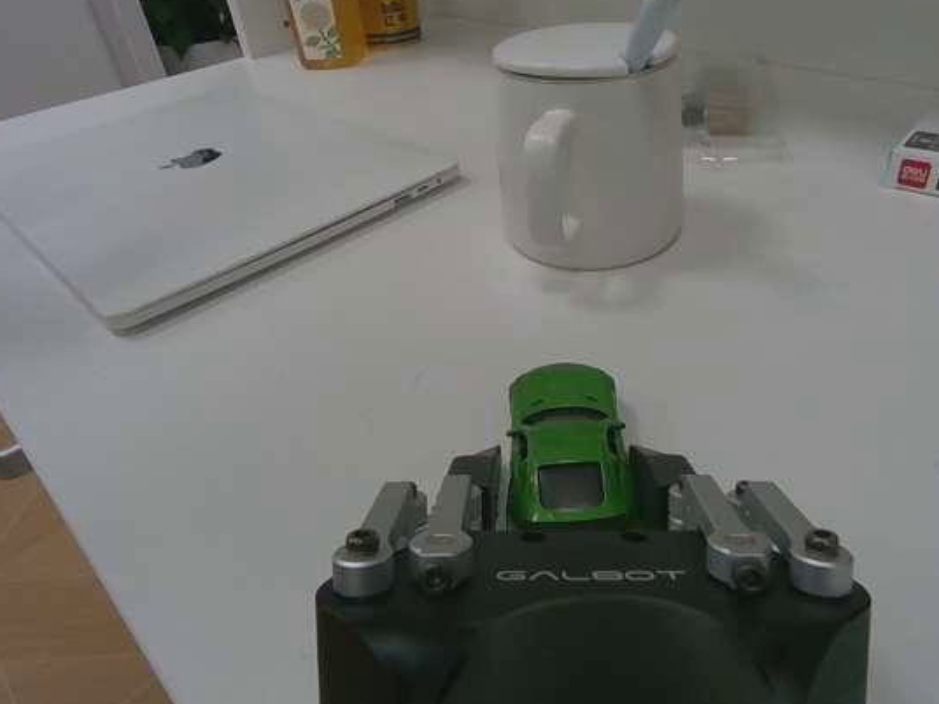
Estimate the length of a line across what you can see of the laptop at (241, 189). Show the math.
Physical span ≈ 22.1 cm
Edge pixels: (33, 250), (403, 142)
Span in the image = √((403 − 33)² + (250 − 142)²) = 385 px
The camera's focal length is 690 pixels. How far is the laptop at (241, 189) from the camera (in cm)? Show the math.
Depth = focal length × physical span ÷ span in the image = 690 × 22.1 ÷ 385 = 39.6 cm
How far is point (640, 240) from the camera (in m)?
0.33
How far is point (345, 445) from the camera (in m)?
0.25
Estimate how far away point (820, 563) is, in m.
0.12
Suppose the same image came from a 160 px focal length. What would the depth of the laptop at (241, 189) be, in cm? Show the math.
Depth = focal length × physical span ÷ span in the image = 160 × 22.1 ÷ 385 = 9.2 cm
